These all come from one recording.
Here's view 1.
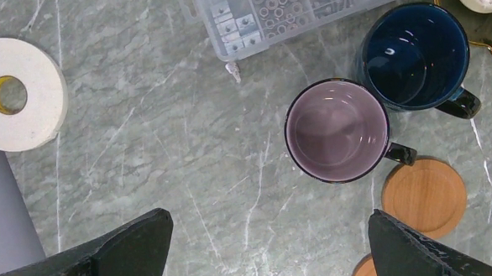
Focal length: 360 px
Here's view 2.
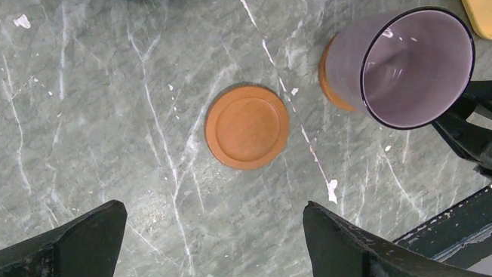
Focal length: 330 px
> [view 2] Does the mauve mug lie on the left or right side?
right
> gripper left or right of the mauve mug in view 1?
left
